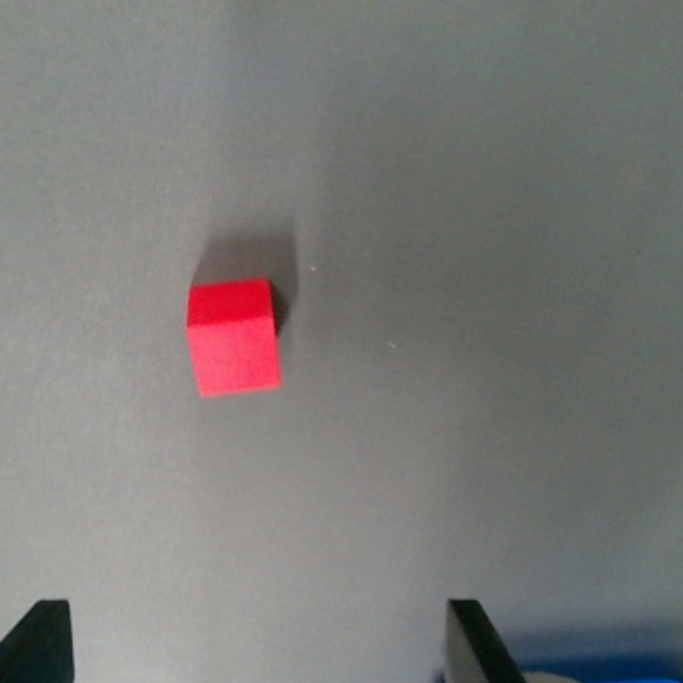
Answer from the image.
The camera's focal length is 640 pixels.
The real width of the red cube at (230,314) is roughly 1.4 inches.
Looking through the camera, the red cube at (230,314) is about 10.4 inches away.
